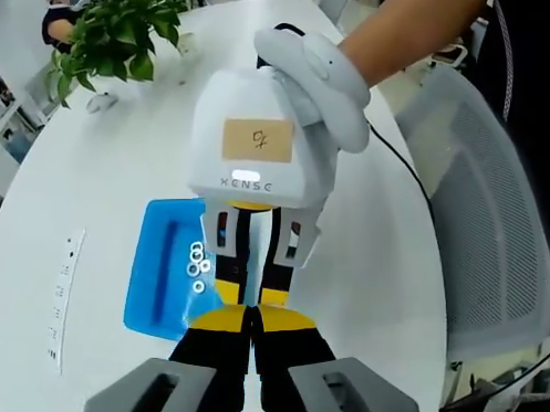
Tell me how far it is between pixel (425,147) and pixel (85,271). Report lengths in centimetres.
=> Just about 64 centimetres.
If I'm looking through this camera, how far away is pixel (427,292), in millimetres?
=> Roughly 244 millimetres from the viewpoint.
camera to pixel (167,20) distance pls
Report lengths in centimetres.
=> 35 centimetres, roughly.
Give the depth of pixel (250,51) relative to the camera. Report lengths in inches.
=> Estimated at 23 inches.
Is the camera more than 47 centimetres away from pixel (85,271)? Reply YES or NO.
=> NO
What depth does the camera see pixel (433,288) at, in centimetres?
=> I'd estimate 24 centimetres.
